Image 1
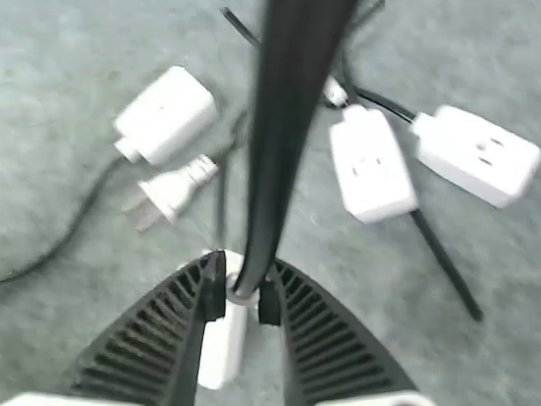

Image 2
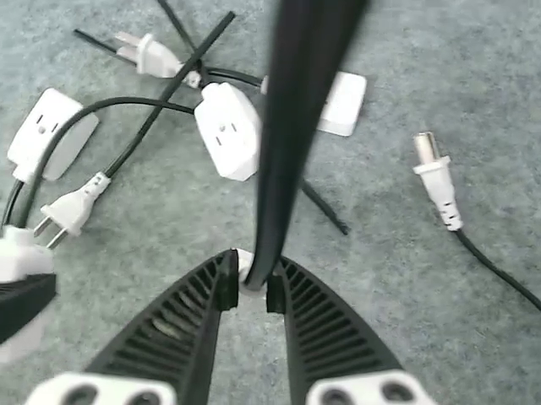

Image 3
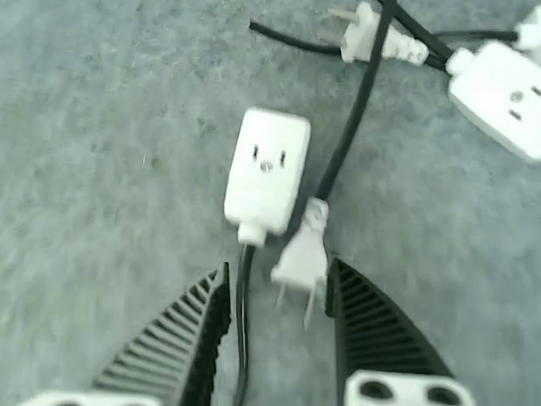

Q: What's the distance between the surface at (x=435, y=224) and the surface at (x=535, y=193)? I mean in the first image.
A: About 53 mm.
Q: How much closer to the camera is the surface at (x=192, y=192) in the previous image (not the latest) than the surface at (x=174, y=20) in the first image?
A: 51 mm.
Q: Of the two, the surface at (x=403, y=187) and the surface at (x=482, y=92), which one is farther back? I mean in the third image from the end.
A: The surface at (x=482, y=92).
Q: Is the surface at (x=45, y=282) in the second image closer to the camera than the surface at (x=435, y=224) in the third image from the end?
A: Yep.
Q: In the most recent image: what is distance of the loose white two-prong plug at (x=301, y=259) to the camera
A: About 173 mm.
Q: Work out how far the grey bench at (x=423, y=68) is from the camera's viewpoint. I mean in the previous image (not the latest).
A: About 227 mm.
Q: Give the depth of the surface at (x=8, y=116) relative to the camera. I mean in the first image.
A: About 270 mm.
